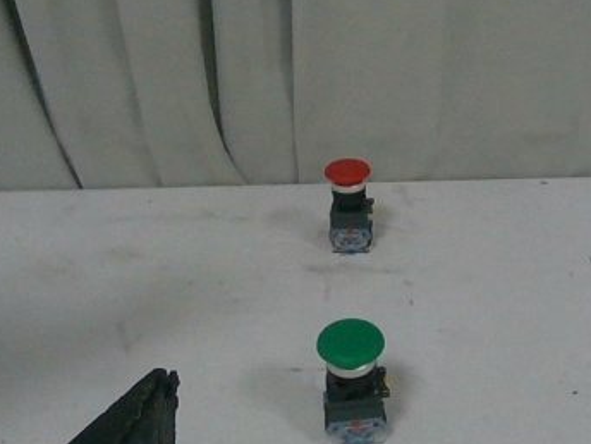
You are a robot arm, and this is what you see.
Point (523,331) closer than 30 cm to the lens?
no

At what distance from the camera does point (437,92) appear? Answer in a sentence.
From where the picture was taken, point (437,92) is about 62.0 cm away.

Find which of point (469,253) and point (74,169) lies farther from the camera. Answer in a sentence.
Out of point (469,253) and point (74,169), the one further from the camera is point (74,169).

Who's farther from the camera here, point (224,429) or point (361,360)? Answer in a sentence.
Of point (224,429) and point (361,360), the camera is farther from point (224,429).

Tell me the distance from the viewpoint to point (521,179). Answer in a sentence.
The camera sees point (521,179) at a depth of 67.7 cm.

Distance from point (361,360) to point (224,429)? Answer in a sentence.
The 3D distance between point (224,429) and point (361,360) comes to 11.8 cm.

